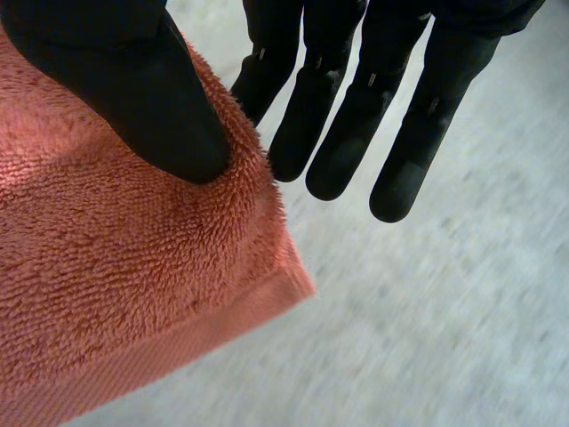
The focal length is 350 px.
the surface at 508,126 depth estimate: 75.5 centimetres
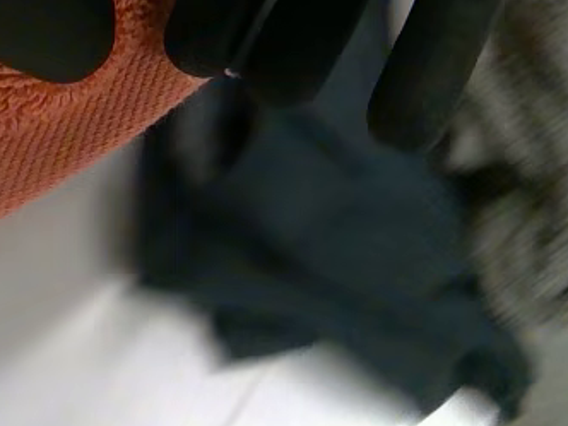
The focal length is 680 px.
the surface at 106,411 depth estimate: 20.2 centimetres
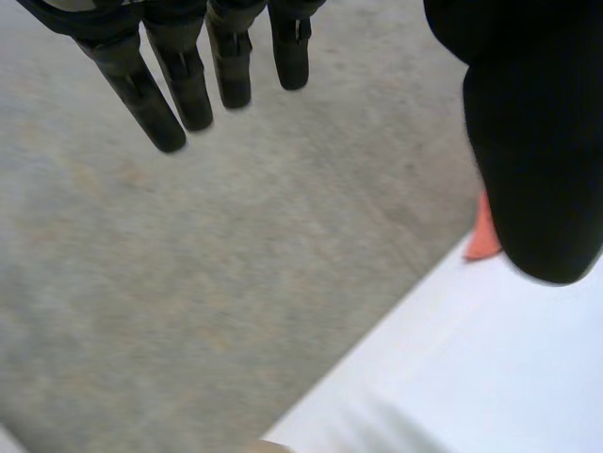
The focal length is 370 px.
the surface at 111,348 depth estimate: 50.0 centimetres
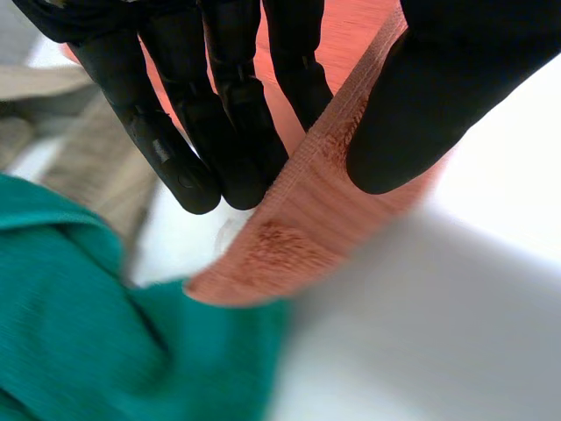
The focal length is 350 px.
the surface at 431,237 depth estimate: 20.8 centimetres
